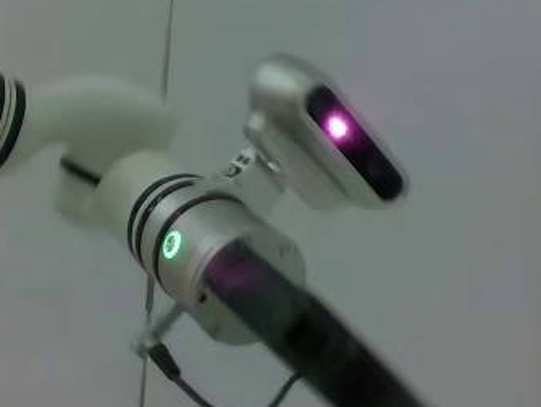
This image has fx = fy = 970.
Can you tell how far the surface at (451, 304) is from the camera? about 82.8 centimeters
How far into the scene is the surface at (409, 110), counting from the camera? about 81.3 centimeters
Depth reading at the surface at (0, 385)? about 75.0 centimeters
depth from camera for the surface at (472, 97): about 82.6 centimeters
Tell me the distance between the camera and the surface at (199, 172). about 77.5 centimeters
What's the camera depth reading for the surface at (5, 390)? about 75.1 centimeters
